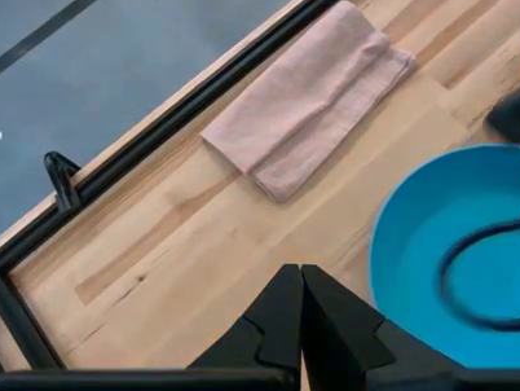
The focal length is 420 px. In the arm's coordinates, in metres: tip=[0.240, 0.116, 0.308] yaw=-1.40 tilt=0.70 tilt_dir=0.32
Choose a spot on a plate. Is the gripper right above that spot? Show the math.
Plate: pixel (470, 190)
Going straight down, the gripper lands at: (320, 342)
Offset right in the picture ~ 0.163 m
Offset up in the picture ~ 0.152 m
Picture right, in the arm's axes = (cos(yaw), sin(yaw)) = (cos(-1.40), sin(-1.40)) = (0.170, -0.985)
Picture up, in the arm's axes = (-sin(yaw), cos(yaw)) = (0.985, 0.170)
Move = offset right * picture right + offset up * picture up = 0.163 * (0.170, -0.985) + 0.152 * (0.985, 0.170) = (0.177, -0.135) m
Target = tip + move = (0.240, 0.116) + (0.177, -0.135) = (0.417, -0.019) m
Length of the move = sqrt(0.177**2 + (-0.135)**2) = 0.223 m
Lined up (within 0.02 m)? 0.223 >= 0.02, so no
